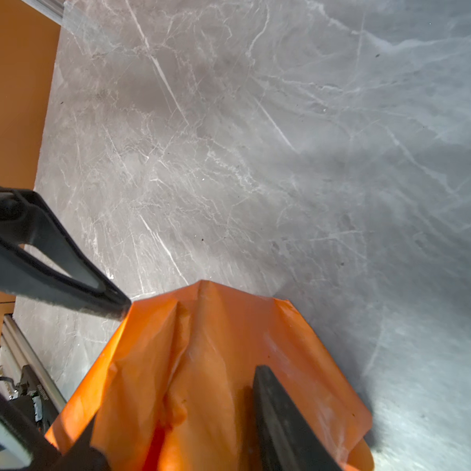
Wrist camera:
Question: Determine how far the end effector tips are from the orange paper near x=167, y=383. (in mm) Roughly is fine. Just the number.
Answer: 20

